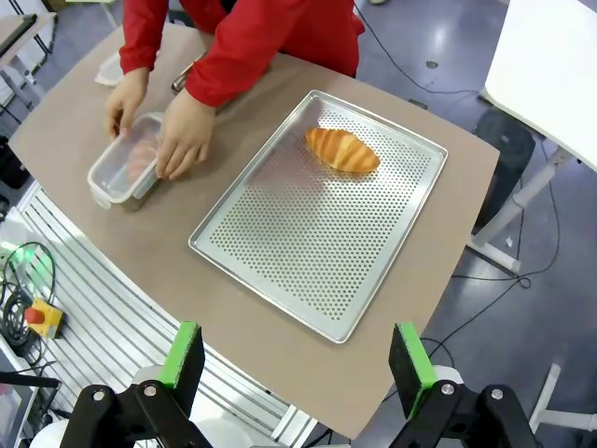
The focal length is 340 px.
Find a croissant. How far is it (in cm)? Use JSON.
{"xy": [339, 148], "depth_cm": 56.3}
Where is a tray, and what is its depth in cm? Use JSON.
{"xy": [310, 233], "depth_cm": 55.6}
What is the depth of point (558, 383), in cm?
112.9
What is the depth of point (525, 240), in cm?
140.7
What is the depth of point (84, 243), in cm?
73.7
